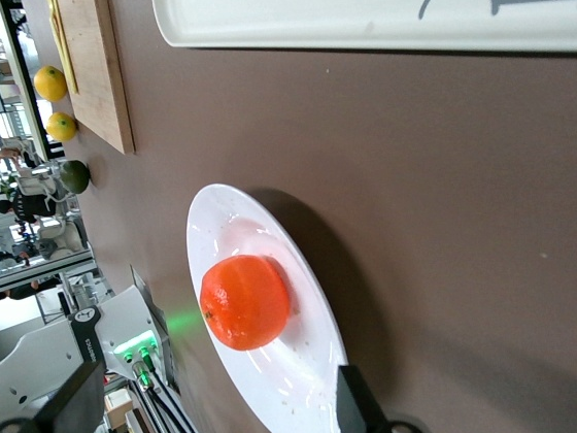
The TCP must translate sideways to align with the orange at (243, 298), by 0.3in to the right.
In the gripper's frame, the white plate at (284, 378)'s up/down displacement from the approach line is 3.4in down.
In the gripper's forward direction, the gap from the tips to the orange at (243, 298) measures 4.7in.
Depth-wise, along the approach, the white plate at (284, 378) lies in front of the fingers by 6.4in.
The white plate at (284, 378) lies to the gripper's right.
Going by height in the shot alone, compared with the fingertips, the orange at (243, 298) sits higher.
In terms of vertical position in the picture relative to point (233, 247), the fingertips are further down.
